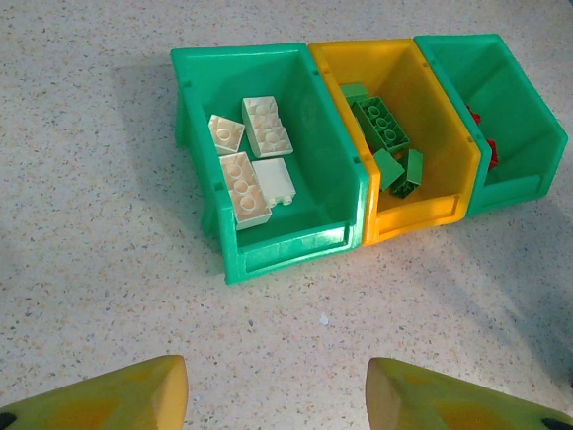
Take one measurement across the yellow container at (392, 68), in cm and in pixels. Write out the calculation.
True span ~ 18.3 cm
Edges: (378, 40), (429, 225)
Apparent span = sqrt((429 - 378)**2 + (225 - 40)**2) = 192 px
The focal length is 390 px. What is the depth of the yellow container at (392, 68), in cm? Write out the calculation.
Distance from the camera = focal length * true span / apparent span = 390 * 18.3 / 192 = 37.2 cm
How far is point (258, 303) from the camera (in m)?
0.317
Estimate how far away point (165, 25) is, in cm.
41.0
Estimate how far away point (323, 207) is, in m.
0.352
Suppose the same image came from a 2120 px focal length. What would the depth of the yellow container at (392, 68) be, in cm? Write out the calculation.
Distance from the camera = focal length * true span / apparent span = 2120 * 18.3 / 192 = 202.1 cm
